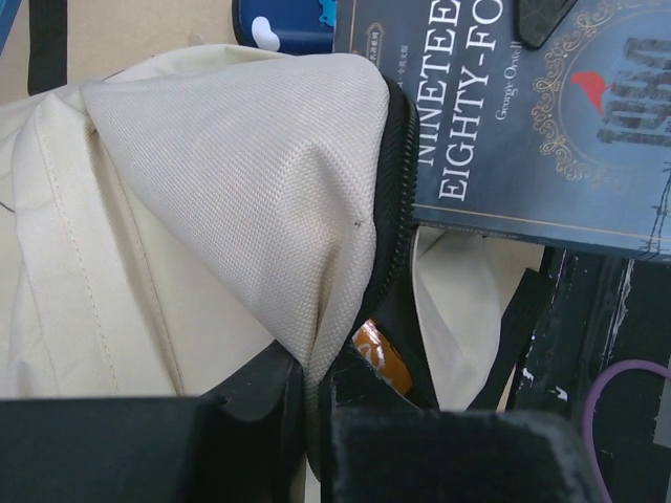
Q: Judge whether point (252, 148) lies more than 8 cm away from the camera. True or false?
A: True.
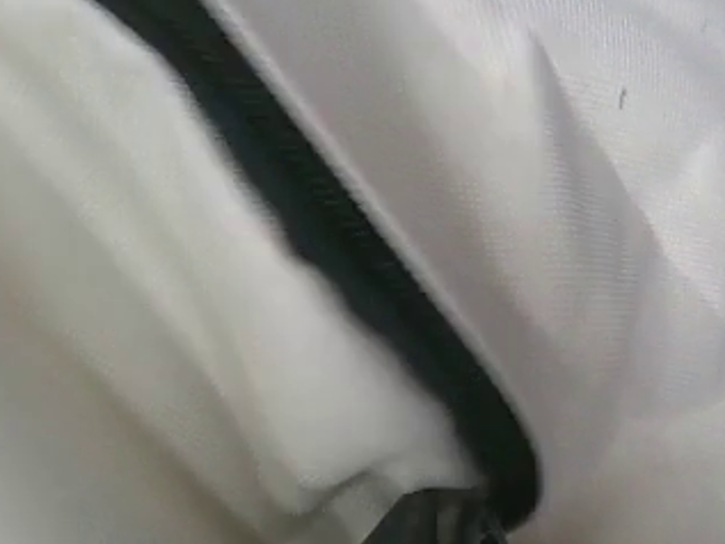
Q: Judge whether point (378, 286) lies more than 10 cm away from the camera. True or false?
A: True.
